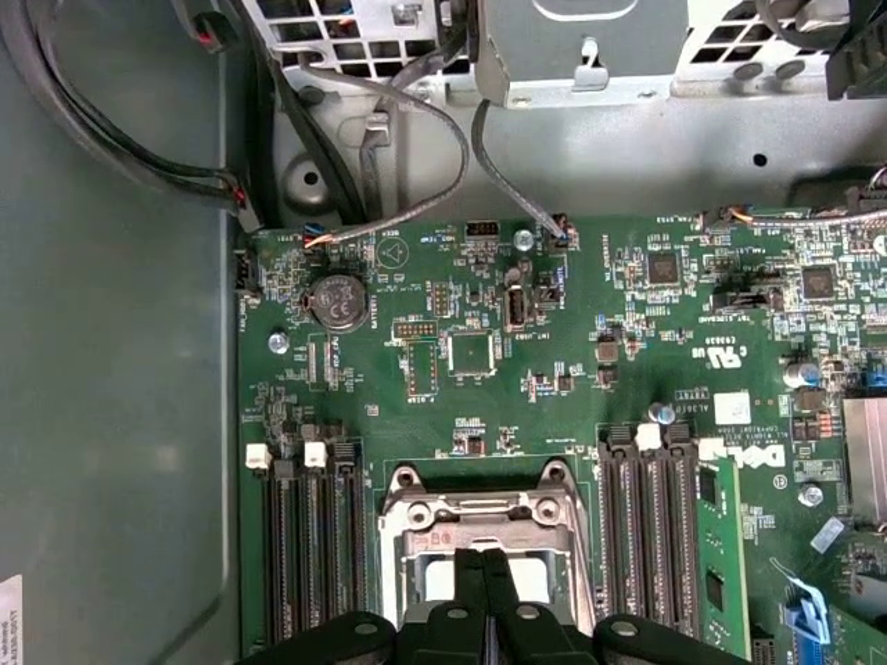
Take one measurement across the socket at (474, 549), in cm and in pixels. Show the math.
Physical size ≈ 7.5 cm
Endpoints: (379, 553), (587, 545)
Size in pixels = √((587 - 379)² + (553 - 545)²) = 208 px
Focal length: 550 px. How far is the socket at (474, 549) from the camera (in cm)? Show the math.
Distance = focal length × physical size / size in pixels = 550 × 7.5 / 208 = 19.8 cm
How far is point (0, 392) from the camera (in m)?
0.103
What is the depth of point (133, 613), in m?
0.142
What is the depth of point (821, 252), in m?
0.206
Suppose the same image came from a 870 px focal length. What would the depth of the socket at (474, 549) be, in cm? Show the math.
Distance = focal length × physical size / size in pixels = 870 × 7.5 / 208 = 31.4 cm
